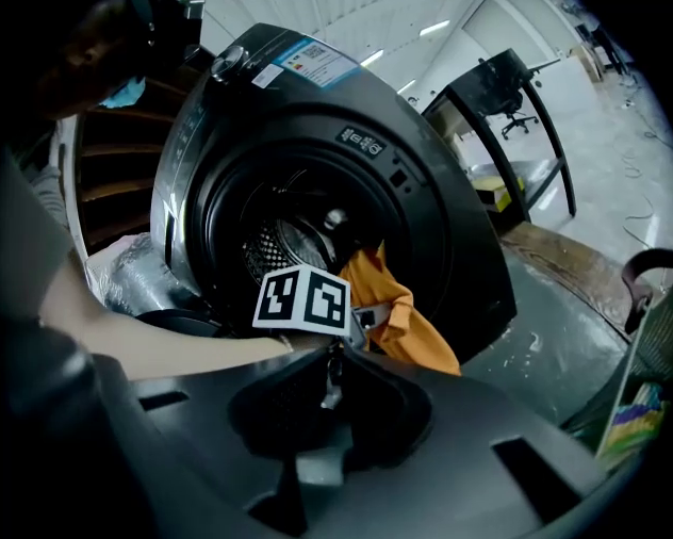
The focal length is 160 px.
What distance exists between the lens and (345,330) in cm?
16.3

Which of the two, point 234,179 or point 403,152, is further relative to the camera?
point 234,179

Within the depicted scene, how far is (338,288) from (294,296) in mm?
52

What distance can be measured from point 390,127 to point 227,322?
1.556 ft

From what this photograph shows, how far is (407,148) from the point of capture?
6.26 inches

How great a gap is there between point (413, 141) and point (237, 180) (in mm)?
253

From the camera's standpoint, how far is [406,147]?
0.159 meters

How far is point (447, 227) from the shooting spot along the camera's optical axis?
0.195 m

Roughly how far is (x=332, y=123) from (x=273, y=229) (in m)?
0.600

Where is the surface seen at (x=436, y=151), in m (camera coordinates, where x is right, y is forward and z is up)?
(0.125, 0.156, 0.149)

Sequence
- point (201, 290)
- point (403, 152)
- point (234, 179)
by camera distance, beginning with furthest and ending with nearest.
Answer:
1. point (201, 290)
2. point (234, 179)
3. point (403, 152)

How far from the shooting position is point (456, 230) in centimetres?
19.4

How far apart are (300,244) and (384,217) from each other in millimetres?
560

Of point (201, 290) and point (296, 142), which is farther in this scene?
point (201, 290)

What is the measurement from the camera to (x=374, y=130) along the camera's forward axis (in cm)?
15.5

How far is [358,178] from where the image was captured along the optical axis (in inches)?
7.52

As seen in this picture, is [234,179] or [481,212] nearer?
[481,212]

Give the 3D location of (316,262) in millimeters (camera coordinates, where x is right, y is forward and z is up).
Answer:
(-94, 756, 33)

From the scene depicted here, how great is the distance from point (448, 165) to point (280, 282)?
25.4cm

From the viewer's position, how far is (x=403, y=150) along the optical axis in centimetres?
16.2

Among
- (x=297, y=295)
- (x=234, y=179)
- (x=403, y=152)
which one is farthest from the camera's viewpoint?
(x=234, y=179)

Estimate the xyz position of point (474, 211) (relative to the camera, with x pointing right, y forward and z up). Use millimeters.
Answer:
(199, 181, 84)

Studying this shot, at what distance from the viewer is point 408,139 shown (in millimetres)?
153
